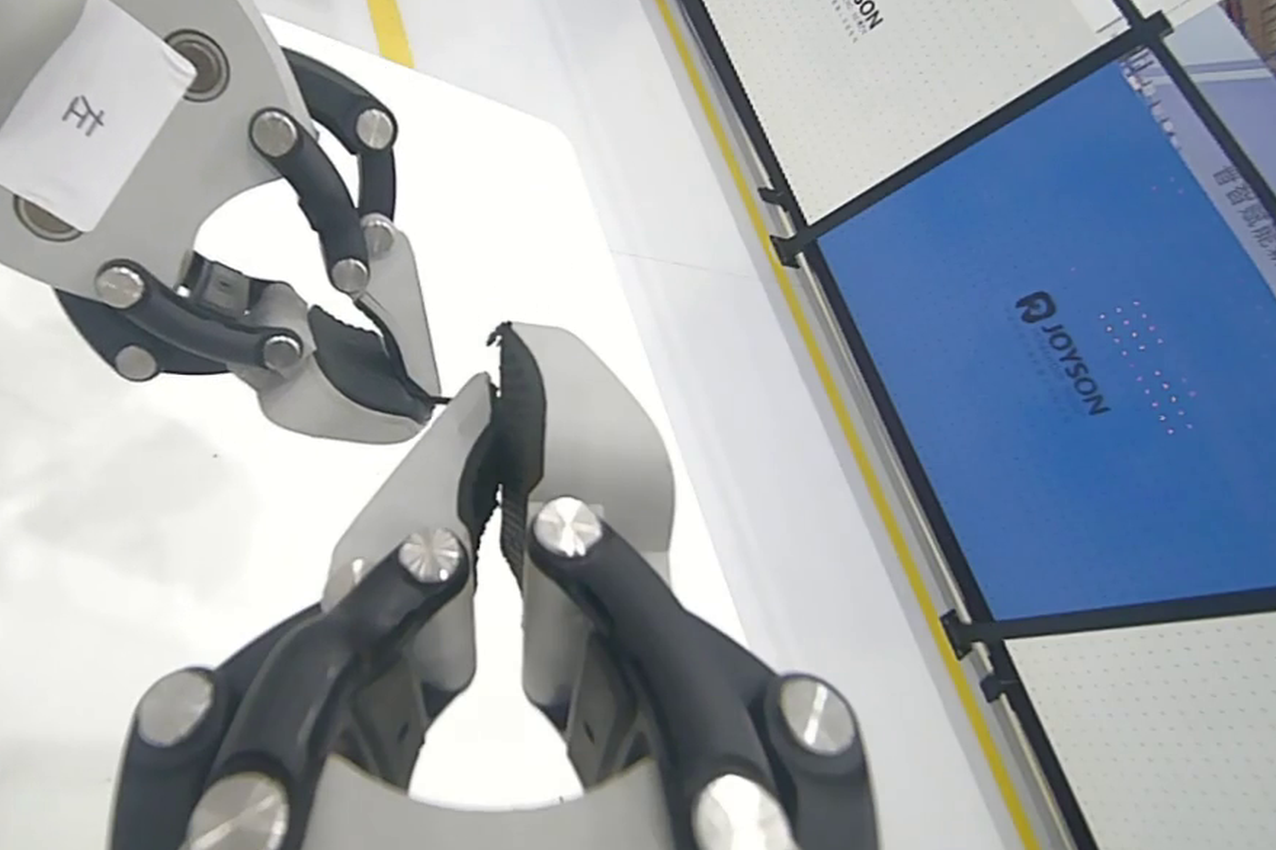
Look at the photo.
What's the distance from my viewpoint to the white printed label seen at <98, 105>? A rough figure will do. Approx. 12 centimeters.
